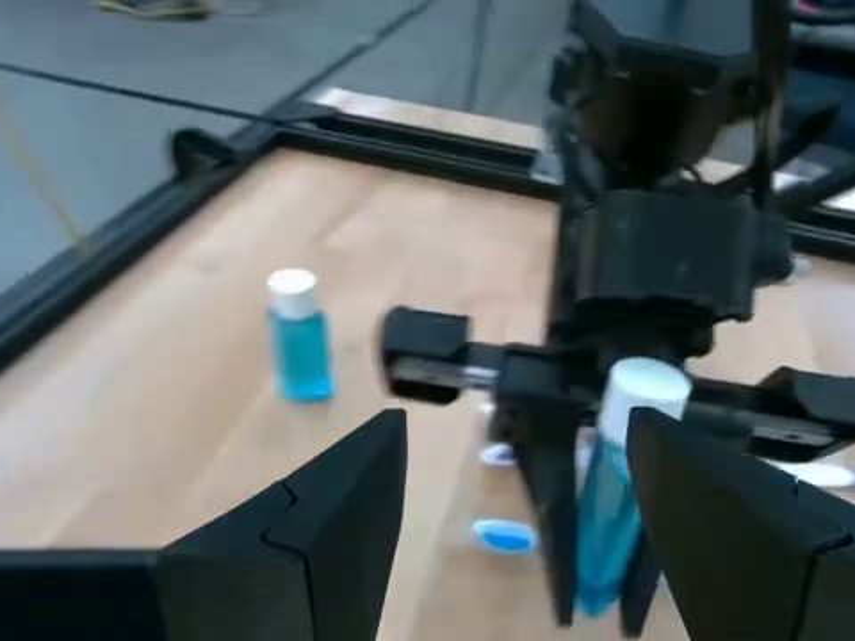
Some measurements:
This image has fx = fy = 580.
The white cap at pixel (647, 383) sits, compared with the blue bottle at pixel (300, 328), to the right in the photo.
toward the blue bottle, the camera-relative depth direction for the white cap at pixel (647, 383): farther
